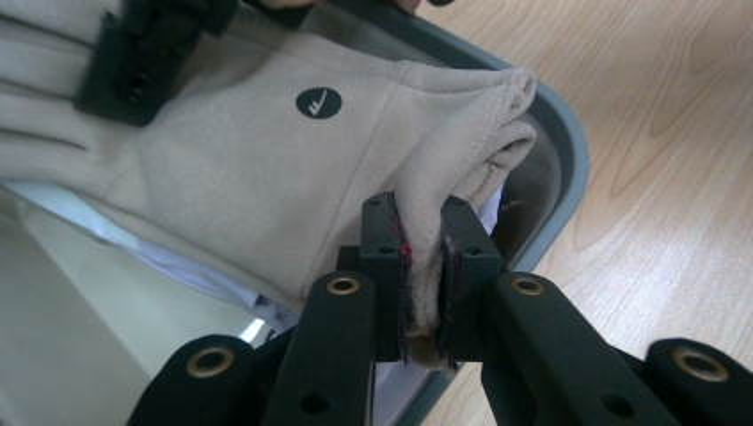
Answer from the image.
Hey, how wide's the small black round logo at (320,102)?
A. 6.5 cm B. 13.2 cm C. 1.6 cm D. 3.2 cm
C. 1.6 cm
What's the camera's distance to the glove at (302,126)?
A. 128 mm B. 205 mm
A. 128 mm
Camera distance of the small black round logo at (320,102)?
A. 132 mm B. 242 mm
A. 132 mm
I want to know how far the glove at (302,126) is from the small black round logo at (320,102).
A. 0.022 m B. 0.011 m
B. 0.011 m
